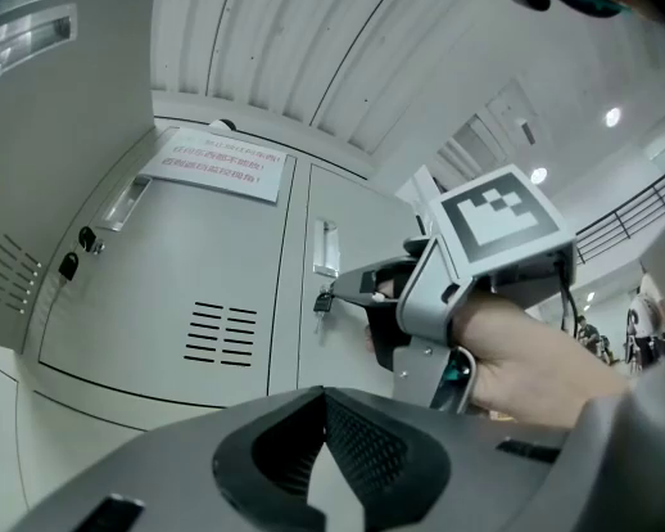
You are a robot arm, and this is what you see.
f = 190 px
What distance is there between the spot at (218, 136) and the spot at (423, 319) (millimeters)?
433
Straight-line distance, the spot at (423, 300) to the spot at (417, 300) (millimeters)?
3
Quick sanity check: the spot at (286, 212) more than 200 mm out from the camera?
yes
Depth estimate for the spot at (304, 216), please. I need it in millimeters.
302
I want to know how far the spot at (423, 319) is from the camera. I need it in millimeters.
98
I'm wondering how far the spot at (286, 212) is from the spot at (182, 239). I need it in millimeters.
151
